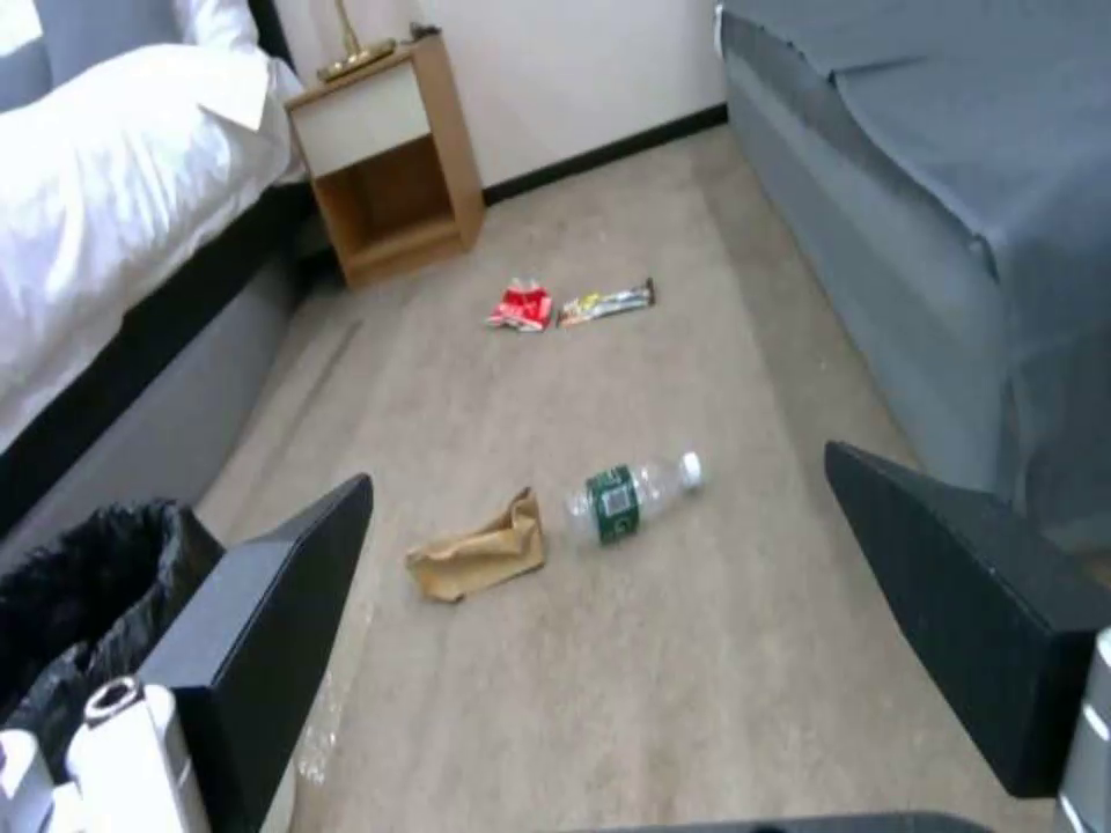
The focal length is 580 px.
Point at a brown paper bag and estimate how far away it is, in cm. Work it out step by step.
Location: (461, 565)
Edges: (421, 588), (541, 523)
Span in pixels = sqrt((541 - 421)^2 + (588 - 523)^2) = 136 px
True span: about 17.1 cm
Depth = focal length * true span / span in pixels = 580 * 17.1 / 136 = 72.9 cm
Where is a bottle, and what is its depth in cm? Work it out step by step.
Location: (623, 495)
Edges: (571, 526), (699, 461)
Span in pixels = sqrt((699 - 571)^2 + (526 - 461)^2) = 144 px
True span: about 17.7 cm
Depth = focal length * true span / span in pixels = 580 * 17.7 / 144 = 71.3 cm
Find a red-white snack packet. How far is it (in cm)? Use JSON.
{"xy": [522, 310], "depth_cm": 126.4}
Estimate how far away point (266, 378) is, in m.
1.482
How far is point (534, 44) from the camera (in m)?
1.761
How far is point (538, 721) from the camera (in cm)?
59.7
